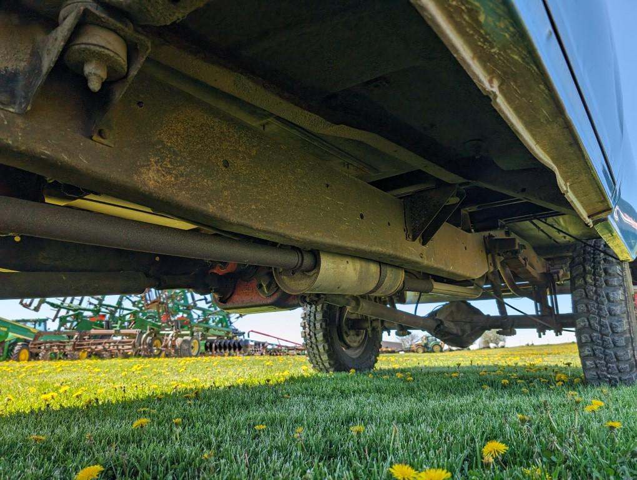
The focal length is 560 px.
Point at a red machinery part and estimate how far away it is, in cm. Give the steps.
Location: (256, 299)
Opposite edges: (215, 298), (298, 300)
Size in the image = sqrt((298 - 215)^2 + (300 - 298)^2) = 83 px
Actual size: about 38.9 cm
Distance = focal length * actual size / size in the image = 560 * 38.9 / 83 = 262.5 cm
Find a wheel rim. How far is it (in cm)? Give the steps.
Location: (350, 336)
Opposite edges: (338, 309), (359, 354)
Size in the image = sqrt((359 - 338)^2 + (354 - 309)^2) = 50 px
Actual size: about 31.3 cm
Distance = focal length * actual size / size in the image = 560 * 31.3 / 50 = 350.6 cm
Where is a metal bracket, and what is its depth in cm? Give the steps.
Location: (430, 211)
Opposite edges: (406, 232), (457, 187)
Size in the image = sqrt((457 - 406)^2 + (232 - 187)^2) = 68 px
Actual size: about 25.9 cm
Distance = focal length * actual size / size in the image = 560 * 25.9 / 68 = 213.3 cm
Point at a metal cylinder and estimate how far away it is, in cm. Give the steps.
Location: (343, 277)
Opposite edges: (275, 277), (403, 276)
Size in the image = sqrt((403 - 275)^2 + (277 - 276)^2) = 128 px
Actual size: about 49.5 cm
Distance = focal length * actual size / size in the image = 560 * 49.5 / 128 = 216.6 cm
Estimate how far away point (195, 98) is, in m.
1.493
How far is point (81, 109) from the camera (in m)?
1.308
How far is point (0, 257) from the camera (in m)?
1.767
